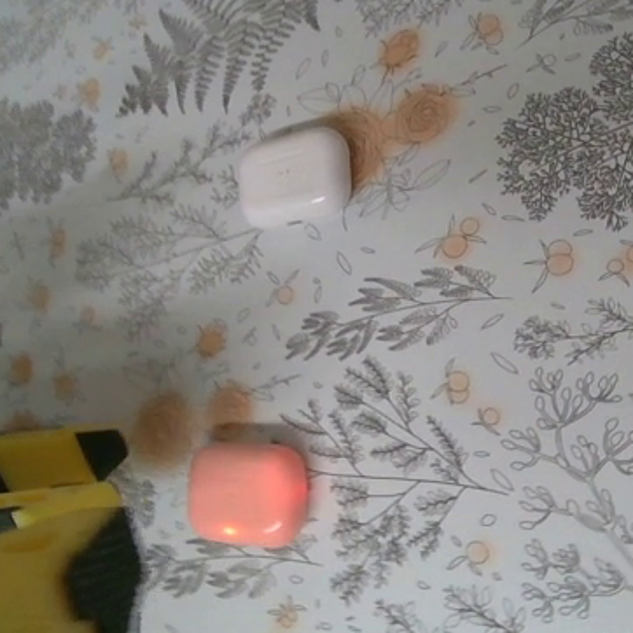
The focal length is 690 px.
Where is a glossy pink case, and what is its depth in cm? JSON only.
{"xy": [249, 493], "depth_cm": 29.9}
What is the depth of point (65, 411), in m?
0.382
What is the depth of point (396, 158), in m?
0.328
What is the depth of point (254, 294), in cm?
34.5
